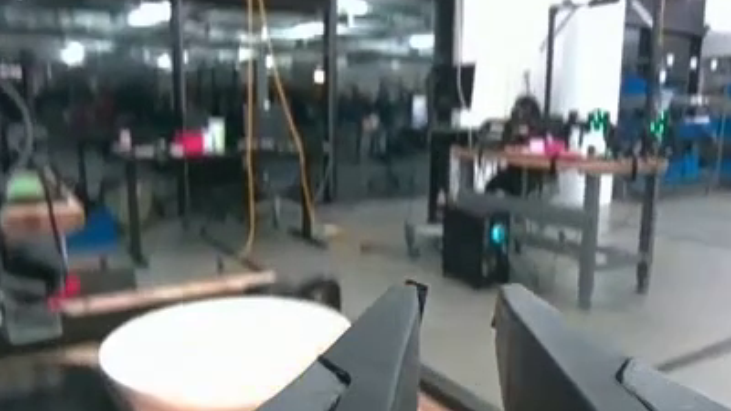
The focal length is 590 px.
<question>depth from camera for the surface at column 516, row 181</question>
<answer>The surface at column 516, row 181 sits about 372.0 centimetres away.</answer>
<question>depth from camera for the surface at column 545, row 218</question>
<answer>The surface at column 545, row 218 sits about 333.2 centimetres away.</answer>
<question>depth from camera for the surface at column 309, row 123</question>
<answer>The surface at column 309, row 123 sits about 503.7 centimetres away.</answer>
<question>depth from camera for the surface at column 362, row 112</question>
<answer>The surface at column 362, row 112 sits about 526.2 centimetres away.</answer>
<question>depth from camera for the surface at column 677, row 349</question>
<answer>The surface at column 677, row 349 sits about 253.3 centimetres away.</answer>
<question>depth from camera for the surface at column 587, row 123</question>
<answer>The surface at column 587, row 123 sits about 341.7 centimetres away.</answer>
